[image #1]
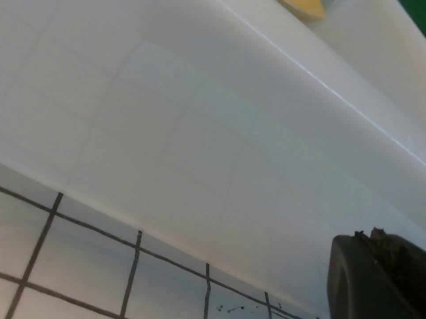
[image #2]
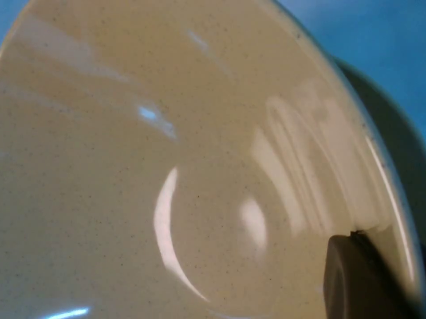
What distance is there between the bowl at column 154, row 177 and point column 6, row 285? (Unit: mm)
81
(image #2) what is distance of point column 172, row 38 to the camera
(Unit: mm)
153
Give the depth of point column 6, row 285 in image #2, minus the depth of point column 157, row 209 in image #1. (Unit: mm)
-48
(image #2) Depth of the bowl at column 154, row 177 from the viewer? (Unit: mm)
197
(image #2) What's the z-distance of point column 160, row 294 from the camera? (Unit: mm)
193
